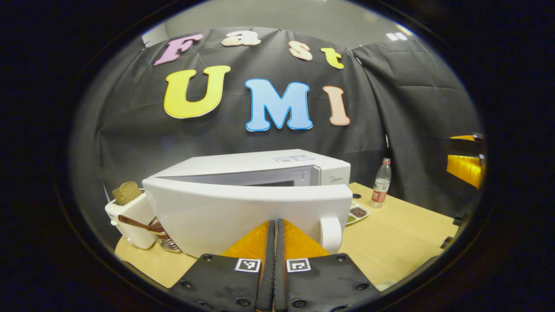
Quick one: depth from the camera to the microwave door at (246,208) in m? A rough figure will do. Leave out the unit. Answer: 0.13
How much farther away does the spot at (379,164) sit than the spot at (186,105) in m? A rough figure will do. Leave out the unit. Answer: 0.38
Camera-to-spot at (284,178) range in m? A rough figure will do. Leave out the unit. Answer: 0.26
